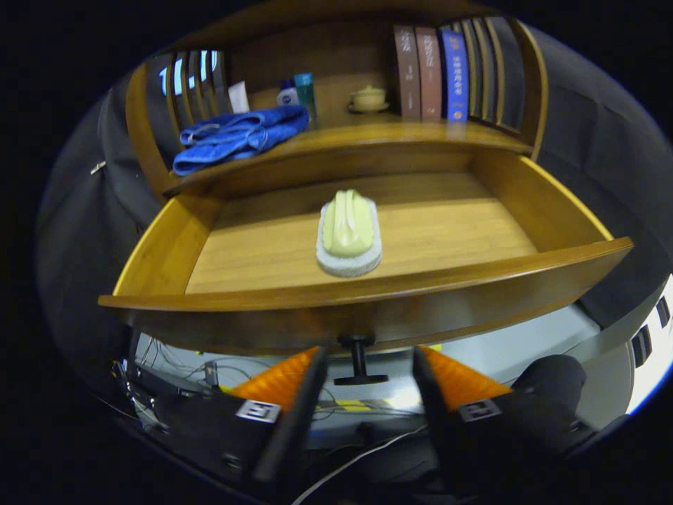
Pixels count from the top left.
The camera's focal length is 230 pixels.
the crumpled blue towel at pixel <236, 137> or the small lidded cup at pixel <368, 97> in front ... The crumpled blue towel.
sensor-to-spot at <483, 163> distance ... 31.7 centimetres.
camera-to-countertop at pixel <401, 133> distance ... 25.8 centimetres.
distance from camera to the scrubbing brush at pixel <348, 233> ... 24.7 centimetres.
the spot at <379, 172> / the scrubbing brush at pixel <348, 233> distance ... 21.1 centimetres.
